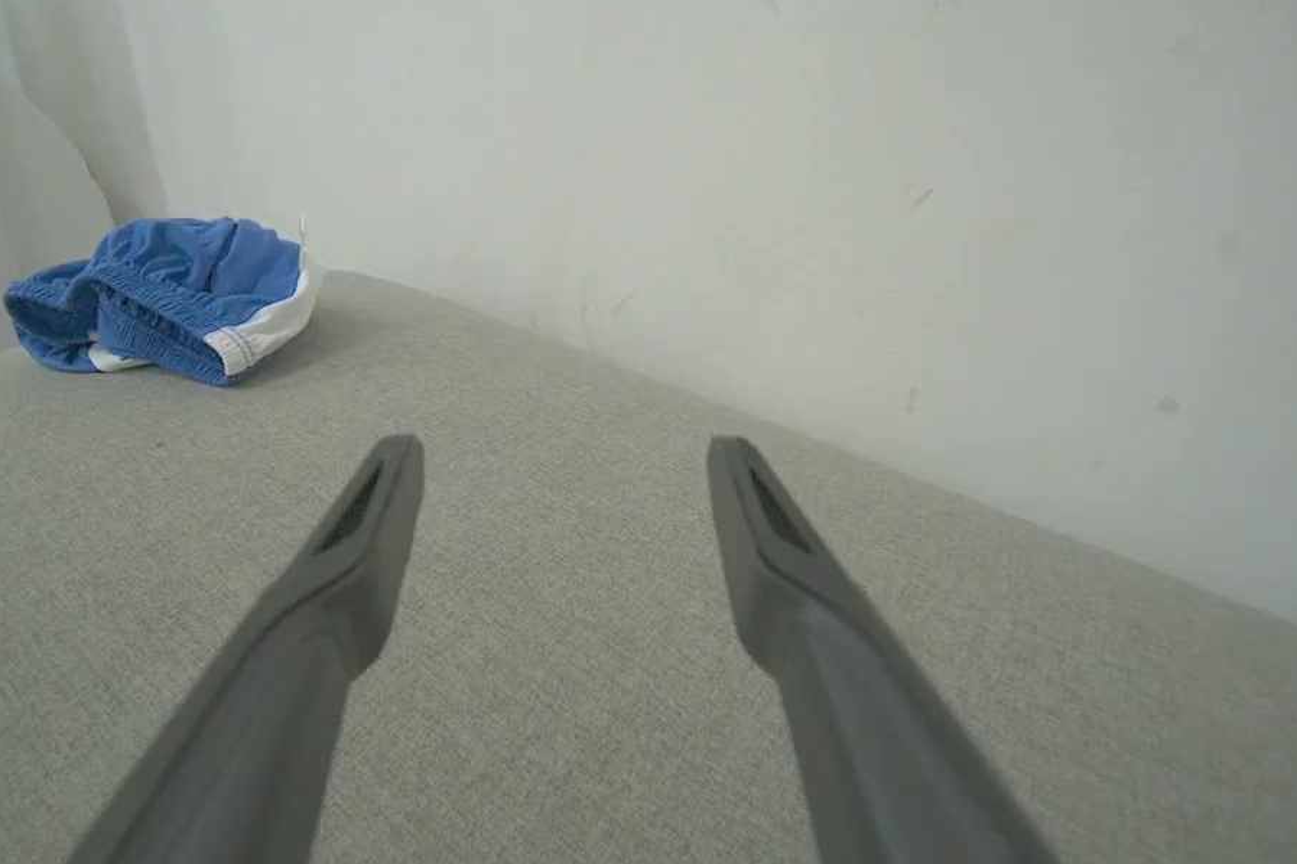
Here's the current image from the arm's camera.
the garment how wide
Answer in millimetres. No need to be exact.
Probably around 87mm.
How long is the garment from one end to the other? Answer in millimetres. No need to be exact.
Around 174mm long.
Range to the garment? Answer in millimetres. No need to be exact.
Depth: 391mm.
